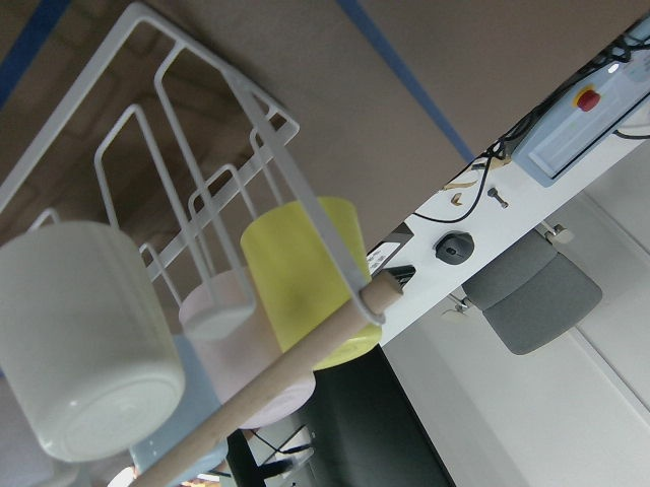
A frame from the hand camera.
Let me know how far beyond point (x=74, y=466) point (x=598, y=357) sits along the viewing direction.
Answer: 1.852 meters
Let me know how far beyond point (x=188, y=23) point (x=537, y=239) sits along the viewing direction.
Answer: 1.731 meters
Let me know how far beyond point (x=349, y=349) point (x=77, y=197) sits along the viewing direction.
Answer: 0.039 meters
